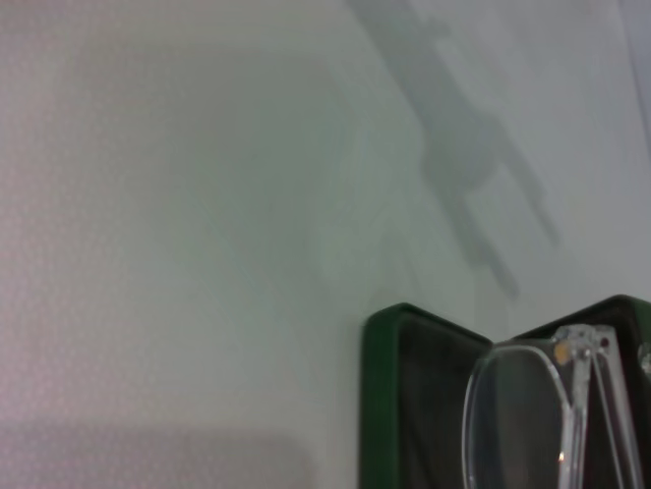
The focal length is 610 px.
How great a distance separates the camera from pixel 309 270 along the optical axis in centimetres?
22.2

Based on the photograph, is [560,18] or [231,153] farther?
[560,18]

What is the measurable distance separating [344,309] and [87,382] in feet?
0.323

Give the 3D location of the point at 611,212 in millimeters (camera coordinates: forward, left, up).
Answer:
(457, -206, 25)

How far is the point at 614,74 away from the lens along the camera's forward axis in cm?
57.8

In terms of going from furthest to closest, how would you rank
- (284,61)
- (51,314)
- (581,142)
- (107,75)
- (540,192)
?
(581,142), (540,192), (284,61), (107,75), (51,314)

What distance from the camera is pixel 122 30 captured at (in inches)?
7.90

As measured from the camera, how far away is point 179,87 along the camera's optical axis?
8.23 inches

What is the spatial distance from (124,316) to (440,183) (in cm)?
18.2

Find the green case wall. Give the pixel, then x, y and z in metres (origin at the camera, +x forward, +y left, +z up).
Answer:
(378,408), at (0.210, -0.016, -0.055)

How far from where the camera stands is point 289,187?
0.230m

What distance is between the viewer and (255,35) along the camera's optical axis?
246 millimetres

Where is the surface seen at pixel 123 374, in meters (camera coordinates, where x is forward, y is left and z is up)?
(0.162, 0.055, -0.034)

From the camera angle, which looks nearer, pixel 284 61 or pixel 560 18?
pixel 284 61

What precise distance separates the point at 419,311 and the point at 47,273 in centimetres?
13.4

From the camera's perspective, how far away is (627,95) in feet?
1.912

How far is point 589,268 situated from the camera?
394 millimetres

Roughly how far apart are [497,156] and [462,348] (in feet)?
0.499
